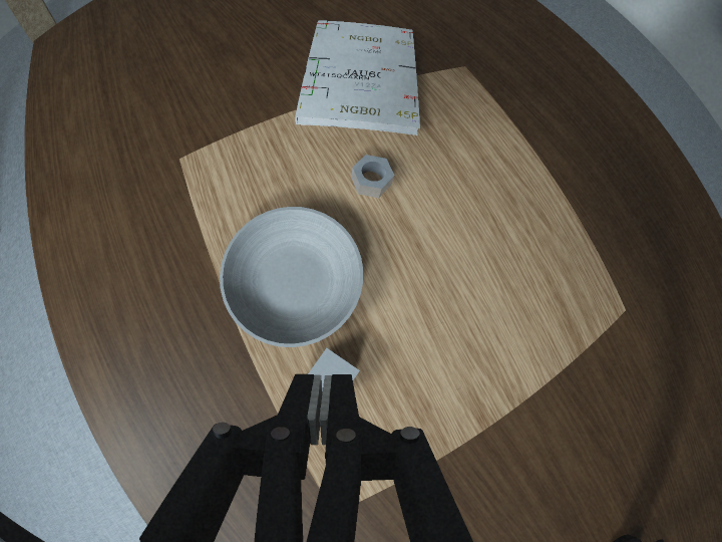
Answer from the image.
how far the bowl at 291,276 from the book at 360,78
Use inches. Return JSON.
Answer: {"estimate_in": 10.5}
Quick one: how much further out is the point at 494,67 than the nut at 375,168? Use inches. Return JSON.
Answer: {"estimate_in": 3.5}
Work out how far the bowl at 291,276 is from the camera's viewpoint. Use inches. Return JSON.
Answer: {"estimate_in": 12.5}
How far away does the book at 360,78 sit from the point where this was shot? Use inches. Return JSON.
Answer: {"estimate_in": 15.1}
